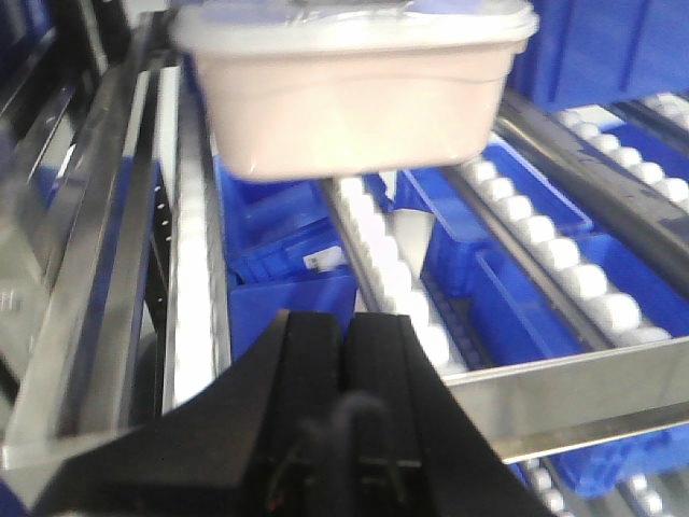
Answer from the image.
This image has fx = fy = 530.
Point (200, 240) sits 0.425m from the camera.
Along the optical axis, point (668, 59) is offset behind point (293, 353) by 0.548m.
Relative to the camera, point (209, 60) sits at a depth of 0.417m.
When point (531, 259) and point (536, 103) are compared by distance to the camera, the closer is point (531, 259).
